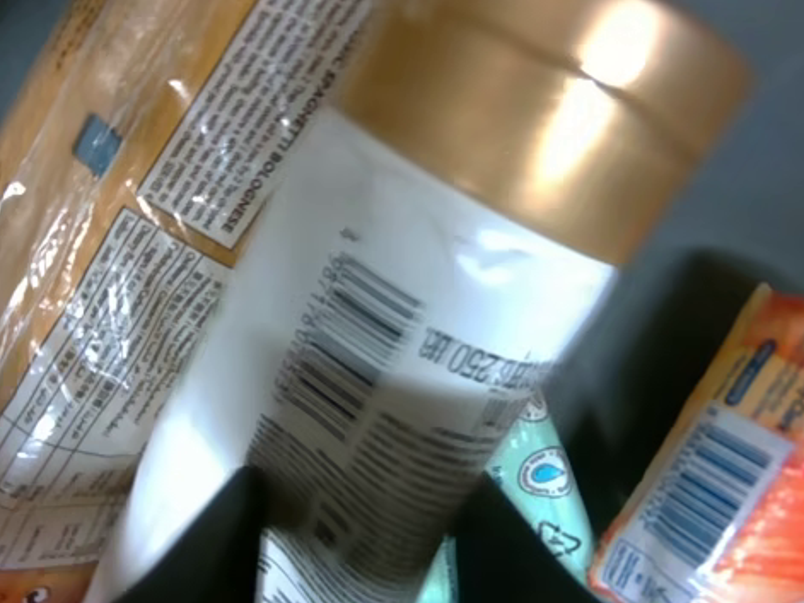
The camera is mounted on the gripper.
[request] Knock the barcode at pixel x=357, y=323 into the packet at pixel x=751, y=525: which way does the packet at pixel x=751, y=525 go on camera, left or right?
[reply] right
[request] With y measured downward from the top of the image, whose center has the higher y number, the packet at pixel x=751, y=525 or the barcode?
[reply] the packet
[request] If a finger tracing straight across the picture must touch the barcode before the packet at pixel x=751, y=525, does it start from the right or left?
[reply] left
